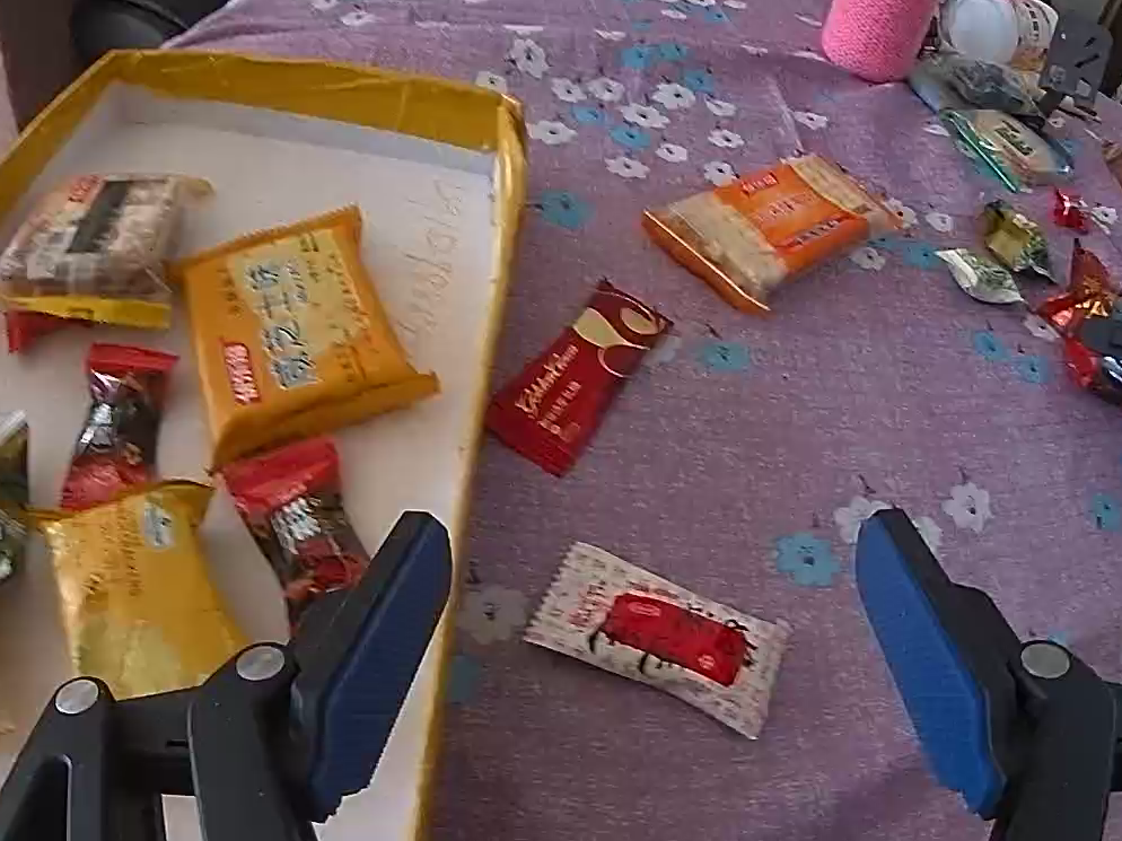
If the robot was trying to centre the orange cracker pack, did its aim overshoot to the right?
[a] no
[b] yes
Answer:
[a] no
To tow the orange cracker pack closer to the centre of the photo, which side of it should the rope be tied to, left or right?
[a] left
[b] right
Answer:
[a] left
